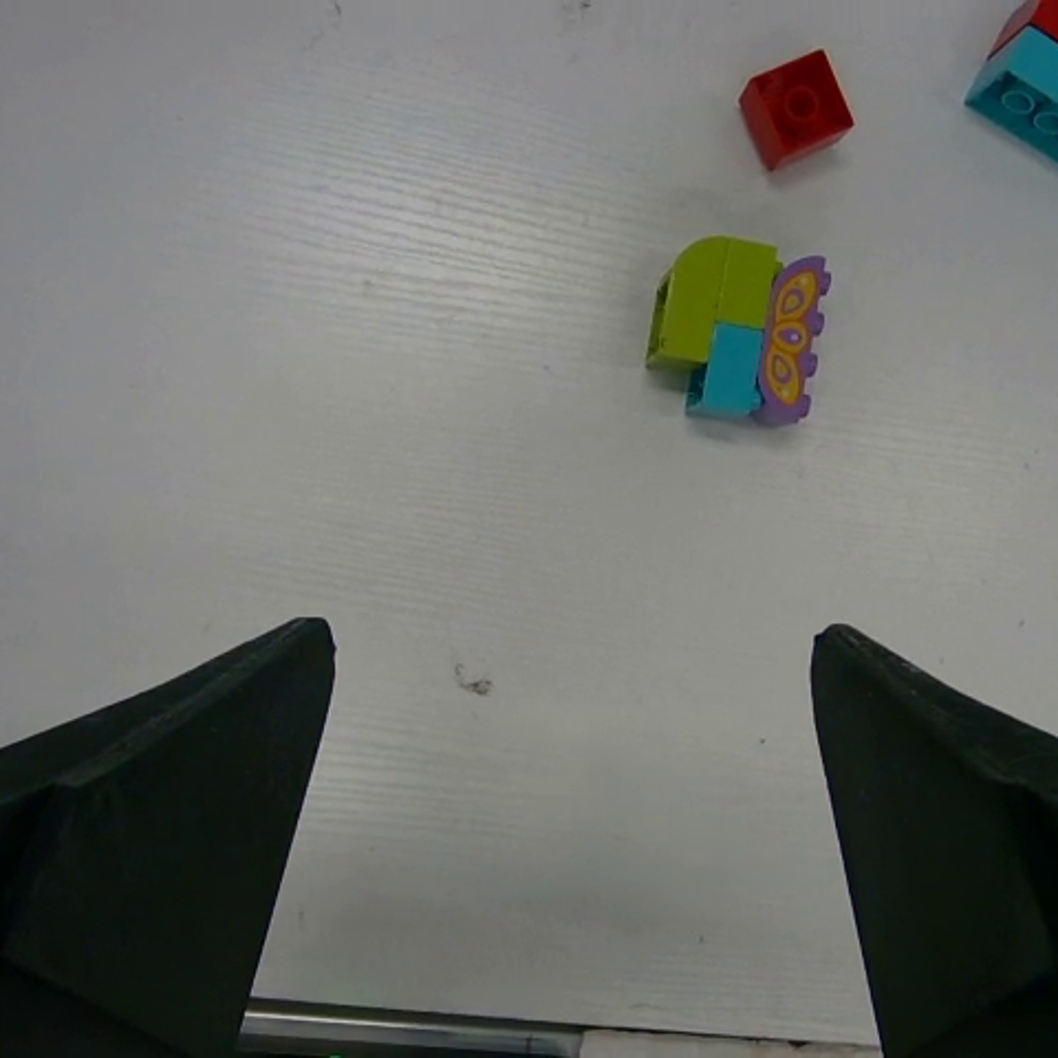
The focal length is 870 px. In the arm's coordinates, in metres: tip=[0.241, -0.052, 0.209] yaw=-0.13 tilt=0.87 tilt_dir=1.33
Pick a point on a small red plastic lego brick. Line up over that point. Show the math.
Small red plastic lego brick: at (794, 104)
Where the gripper would land: (517, 576)
Gap right in the picture ≈ 0.102 m
Gap up in the picture ≈ 0.181 m
Picture right, in the arm's axes = (cos(yaw), sin(yaw)) = (cos(-0.13), sin(-0.13)) = (0.992, -0.130)
Picture up, in the arm's axes = (-sin(yaw), cos(yaw)) = (0.130, 0.992)
Move = gap right × picture right + gap up × picture up = 0.102 × (0.992, -0.130) + 0.181 × (0.130, 0.992) = (0.125, 0.166) m
Goal = tip + move = (0.241, -0.052) + (0.125, 0.166) = (0.366, 0.114) m
Distance to move = √(0.125² + 0.166²) = 0.208 m
Lined up already (within 0.02 m)? 0.208 ≥ 0.02, so no
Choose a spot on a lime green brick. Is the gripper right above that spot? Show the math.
Lime green brick: at (746, 292)
Where the gripper would land: (517, 576)
Gap right in the picture ≈ 0.082 m
Gap up in the picture ≈ 0.107 m
Picture right, in the arm's axes = (cos(yaw), sin(yaw)) = (cos(-0.13), sin(-0.13)) = (0.992, -0.130)
Picture up, in the arm's axes = (-sin(yaw), cos(yaw)) = (0.130, 0.992)
Move = gap right × picture right + gap up × picture up = 0.082 × (0.992, -0.130) + 0.107 × (0.130, 0.992) = (0.095, 0.095) m
Goal = tip + move = (0.241, -0.052) + (0.095, 0.095) = (0.336, 0.043) m
Distance to move = √(0.095² + 0.095²) = 0.134 m
Lined up (within 0.02 m)? 0.134 ≥ 0.02, so no
